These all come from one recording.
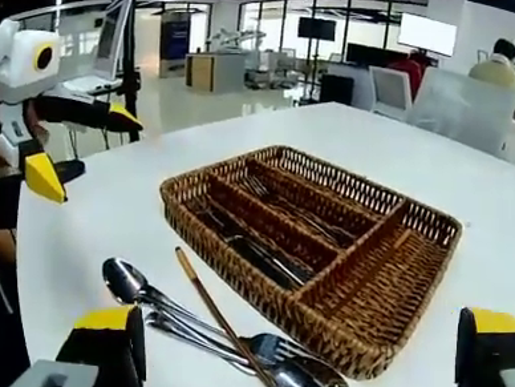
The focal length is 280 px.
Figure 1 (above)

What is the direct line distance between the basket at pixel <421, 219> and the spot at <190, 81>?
5.332 m

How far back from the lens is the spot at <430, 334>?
0.227 m

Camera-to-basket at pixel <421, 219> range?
0.354 m

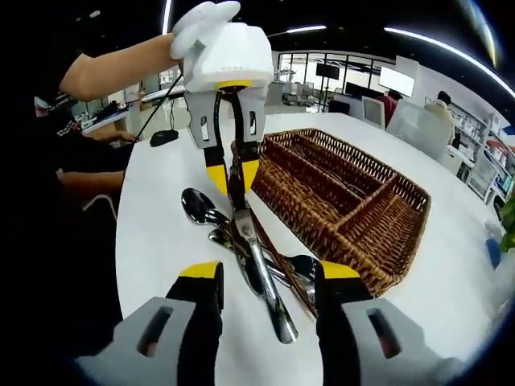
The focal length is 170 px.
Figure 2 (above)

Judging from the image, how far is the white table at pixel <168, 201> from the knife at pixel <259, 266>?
0.193 m

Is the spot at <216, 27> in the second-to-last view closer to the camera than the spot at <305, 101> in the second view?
no

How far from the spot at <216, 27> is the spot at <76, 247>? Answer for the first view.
6.445 m

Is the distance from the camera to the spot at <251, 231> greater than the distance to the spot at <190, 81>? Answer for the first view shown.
no

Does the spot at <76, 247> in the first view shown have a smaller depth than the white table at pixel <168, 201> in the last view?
no

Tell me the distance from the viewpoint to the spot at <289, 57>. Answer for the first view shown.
5.165 m

